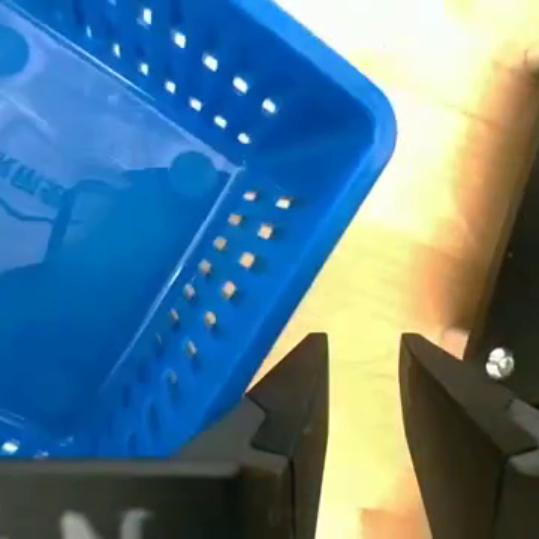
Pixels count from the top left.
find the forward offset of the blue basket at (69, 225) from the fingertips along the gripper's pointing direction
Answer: 3.1 centimetres.
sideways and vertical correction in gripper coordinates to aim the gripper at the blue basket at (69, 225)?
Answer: Left by 8.0 centimetres, up by 2.1 centimetres.
